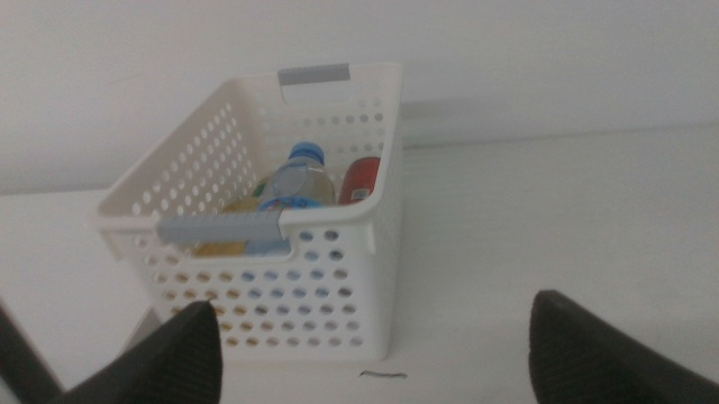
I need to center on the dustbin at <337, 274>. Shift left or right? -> left
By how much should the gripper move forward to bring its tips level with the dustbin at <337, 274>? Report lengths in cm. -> 17.0
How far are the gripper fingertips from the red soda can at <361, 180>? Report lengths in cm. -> 35.2
